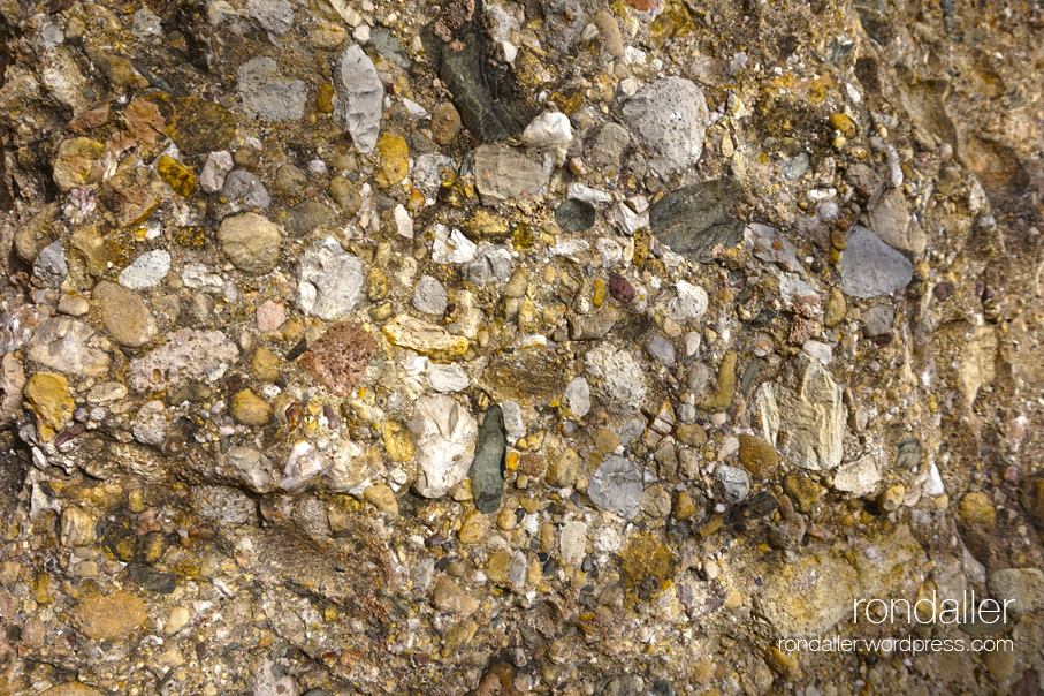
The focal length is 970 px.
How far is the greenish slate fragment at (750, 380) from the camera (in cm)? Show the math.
Edges: (758, 358), (743, 397)
Real span ≈ 2.8 cm
Span in pixels = √((758 − 743)² + (397 − 358)²) = 42 px
Distance = focal length × real span ÷ span in pixels = 970 × 2.8 ÷ 42 = 64.7 cm
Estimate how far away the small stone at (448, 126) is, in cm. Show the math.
Edges: (446, 102), (446, 145)
Real span ≈ 2.7 cm
Span in pixels = 145 − 102 = 43 px
Distance = focal length × real span ÷ span in pixels = 970 × 2.7 ÷ 43 = 60.9 cm
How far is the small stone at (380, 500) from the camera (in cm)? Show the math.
Edges: (368, 486), (397, 513)
Real span ≈ 2.4 cm
Span in pixels = √((397 − 368)² + (513 − 486)²) = 40 px
Distance = focal length × real span ÷ span in pixels = 970 × 2.4 ÷ 40 = 58.2 cm
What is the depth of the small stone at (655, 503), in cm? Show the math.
Edges: (654, 484), (654, 518)
Real span ≈ 2.2 cm
Span in pixels = 518 − 484 = 34 px
Distance = focal length × real span ÷ span in pixels = 970 × 2.2 ÷ 34 = 62.8 cm
